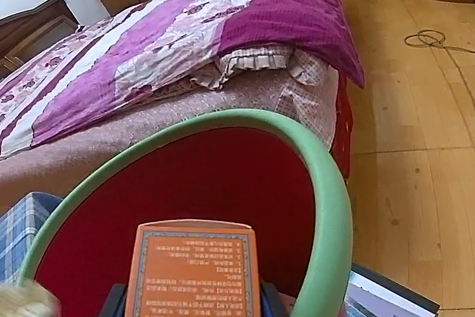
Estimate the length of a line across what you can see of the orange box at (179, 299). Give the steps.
Real span ≈ 4.3 cm
Endpoints: (125, 299), (260, 299)
Span in pixels = 260 - 125 = 135 px
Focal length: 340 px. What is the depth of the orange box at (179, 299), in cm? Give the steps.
Distance from the camera = focal length · real span / span in pixels = 340 · 4.3 / 135 = 10.8 cm
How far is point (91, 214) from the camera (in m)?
0.30
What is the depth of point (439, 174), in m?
0.73
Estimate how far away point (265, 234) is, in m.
0.33
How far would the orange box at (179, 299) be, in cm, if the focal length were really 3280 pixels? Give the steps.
Distance from the camera = focal length · real span / span in pixels = 3280 · 4.3 / 135 = 104.5 cm
